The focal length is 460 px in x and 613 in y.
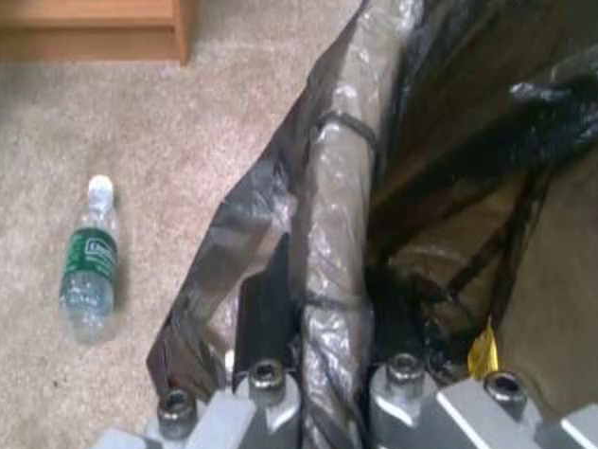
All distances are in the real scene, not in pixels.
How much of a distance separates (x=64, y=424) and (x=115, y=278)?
147mm

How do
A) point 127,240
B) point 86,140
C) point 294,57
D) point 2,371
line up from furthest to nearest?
1. point 294,57
2. point 86,140
3. point 127,240
4. point 2,371

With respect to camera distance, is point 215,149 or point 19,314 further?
point 215,149

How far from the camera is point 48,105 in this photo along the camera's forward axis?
725 millimetres

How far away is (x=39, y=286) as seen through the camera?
543mm

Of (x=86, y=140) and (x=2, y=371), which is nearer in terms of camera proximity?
(x=2, y=371)

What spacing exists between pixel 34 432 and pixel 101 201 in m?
0.226

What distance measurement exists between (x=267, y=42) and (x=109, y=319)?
0.493 meters

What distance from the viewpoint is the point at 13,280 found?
0.544 metres

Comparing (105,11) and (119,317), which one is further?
(105,11)

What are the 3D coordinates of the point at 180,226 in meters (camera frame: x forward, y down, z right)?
(0.604, 0.002, -0.154)

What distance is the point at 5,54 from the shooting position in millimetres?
788

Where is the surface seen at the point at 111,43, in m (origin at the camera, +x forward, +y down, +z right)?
(0.797, -0.235, -0.323)

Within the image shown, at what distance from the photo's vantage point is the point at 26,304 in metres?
0.527

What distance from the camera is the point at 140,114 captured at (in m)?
0.727

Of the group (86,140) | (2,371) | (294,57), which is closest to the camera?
(2,371)

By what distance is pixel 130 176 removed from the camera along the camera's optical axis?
25.66 inches

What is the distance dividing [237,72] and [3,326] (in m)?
0.467

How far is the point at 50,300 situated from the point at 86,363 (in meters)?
0.087

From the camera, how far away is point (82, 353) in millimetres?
498

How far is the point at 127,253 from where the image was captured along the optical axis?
22.81 inches

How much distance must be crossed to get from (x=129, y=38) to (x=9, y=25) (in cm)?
19.6

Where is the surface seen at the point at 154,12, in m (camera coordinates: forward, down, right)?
(0.782, -0.267, -0.242)
